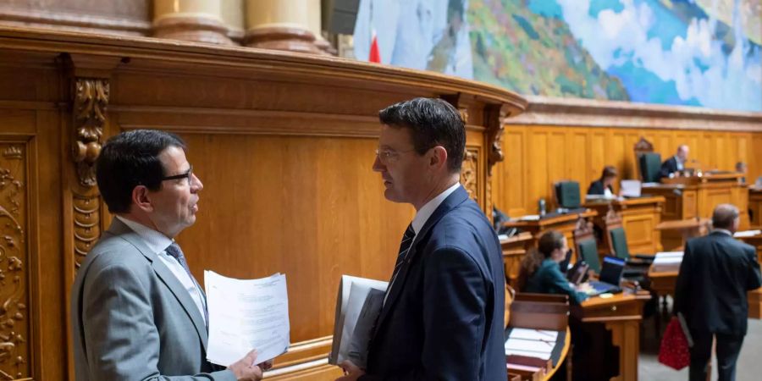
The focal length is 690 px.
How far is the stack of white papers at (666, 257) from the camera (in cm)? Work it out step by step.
Opposite edges: (654, 257), (683, 256)
Real size ~ 29.3 cm
Size in pixels = sqrt((683 - 654)**2 + (257 - 256)**2) = 29 px
Depth = focal length * real size / size in pixels = 690 * 29.3 / 29 = 697.1 cm
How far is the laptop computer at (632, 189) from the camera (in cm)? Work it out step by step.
Opposite edges: (620, 188), (641, 188)
Real size ~ 35.4 cm
Size in pixels = 641 - 620 = 21 px
Depth = focal length * real size / size in pixels = 690 * 35.4 / 21 = 1163.1 cm
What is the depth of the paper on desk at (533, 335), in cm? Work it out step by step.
Opposite edges: (509, 333), (557, 337)
Real size ~ 30.4 cm
Size in pixels = sqrt((557 - 509)**2 + (337 - 333)**2) = 48 px
Depth = focal length * real size / size in pixels = 690 * 30.4 / 48 = 437.0 cm
